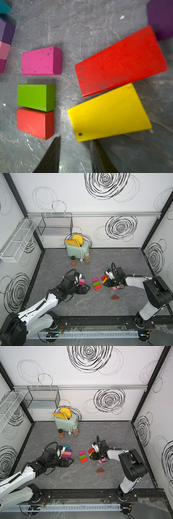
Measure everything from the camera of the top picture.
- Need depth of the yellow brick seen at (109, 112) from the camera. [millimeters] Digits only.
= 77
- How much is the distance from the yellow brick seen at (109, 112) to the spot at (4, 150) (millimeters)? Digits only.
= 231
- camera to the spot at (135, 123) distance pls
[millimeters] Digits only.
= 71
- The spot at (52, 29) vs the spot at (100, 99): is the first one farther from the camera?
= yes
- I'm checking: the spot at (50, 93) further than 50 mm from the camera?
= yes
